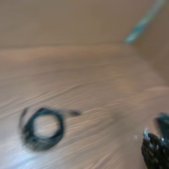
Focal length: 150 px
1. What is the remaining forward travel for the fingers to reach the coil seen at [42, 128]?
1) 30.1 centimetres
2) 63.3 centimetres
1) 30.1 centimetres
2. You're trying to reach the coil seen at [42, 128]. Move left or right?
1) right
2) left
2) left
